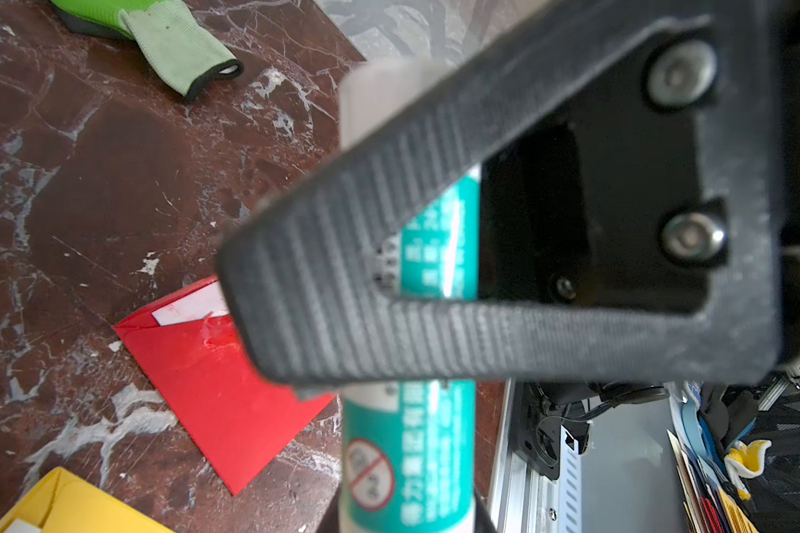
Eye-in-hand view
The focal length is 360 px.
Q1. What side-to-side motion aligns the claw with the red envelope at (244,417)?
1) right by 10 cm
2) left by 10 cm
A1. 2) left by 10 cm

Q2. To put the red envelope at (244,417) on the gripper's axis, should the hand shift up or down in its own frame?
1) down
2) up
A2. 1) down

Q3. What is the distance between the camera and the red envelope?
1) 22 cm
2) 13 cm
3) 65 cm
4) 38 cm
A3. 1) 22 cm

